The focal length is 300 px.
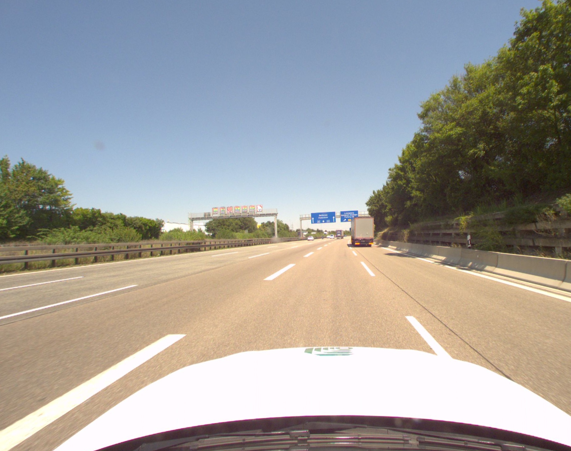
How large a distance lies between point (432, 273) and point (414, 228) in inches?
705

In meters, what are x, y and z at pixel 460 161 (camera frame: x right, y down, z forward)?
(10.97, -3.92, 17.37)

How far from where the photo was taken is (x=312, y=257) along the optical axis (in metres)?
21.6

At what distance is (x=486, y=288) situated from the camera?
25.3 feet

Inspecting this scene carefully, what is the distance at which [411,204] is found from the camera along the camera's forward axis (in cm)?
3272

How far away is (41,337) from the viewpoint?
16.8 feet

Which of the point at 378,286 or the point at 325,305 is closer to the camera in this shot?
the point at 325,305

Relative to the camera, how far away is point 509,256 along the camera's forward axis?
984cm

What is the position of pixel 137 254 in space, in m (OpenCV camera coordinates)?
(-10.86, 2.19, 24.07)

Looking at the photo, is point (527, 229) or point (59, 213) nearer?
point (527, 229)

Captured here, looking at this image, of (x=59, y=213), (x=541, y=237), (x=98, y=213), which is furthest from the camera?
(x=98, y=213)

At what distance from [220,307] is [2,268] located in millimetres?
14213

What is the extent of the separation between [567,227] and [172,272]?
15239 mm

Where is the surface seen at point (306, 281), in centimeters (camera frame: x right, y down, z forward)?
(79, 191, 1022)

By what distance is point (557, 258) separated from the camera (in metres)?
7.62

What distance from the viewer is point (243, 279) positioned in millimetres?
10965

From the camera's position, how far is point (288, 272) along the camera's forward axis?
12.8m

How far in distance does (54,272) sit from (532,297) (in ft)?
60.7

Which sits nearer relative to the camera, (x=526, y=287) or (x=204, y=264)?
(x=526, y=287)

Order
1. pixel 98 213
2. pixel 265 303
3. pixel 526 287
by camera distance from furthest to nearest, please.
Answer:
pixel 98 213 > pixel 526 287 > pixel 265 303

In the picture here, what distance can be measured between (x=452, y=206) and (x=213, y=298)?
2150 cm

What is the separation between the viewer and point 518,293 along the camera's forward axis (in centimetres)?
685

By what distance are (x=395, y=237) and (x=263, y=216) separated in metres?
41.3
